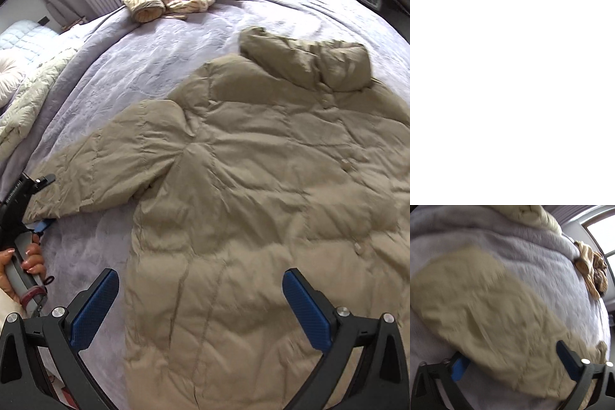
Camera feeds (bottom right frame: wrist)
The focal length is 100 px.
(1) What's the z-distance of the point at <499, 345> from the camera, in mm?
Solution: 104mm
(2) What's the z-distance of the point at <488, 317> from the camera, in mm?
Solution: 107mm
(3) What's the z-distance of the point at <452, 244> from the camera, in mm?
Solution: 115mm
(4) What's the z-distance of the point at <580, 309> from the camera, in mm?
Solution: 316mm
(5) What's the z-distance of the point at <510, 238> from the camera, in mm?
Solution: 191mm
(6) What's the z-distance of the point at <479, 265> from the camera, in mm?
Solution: 122mm
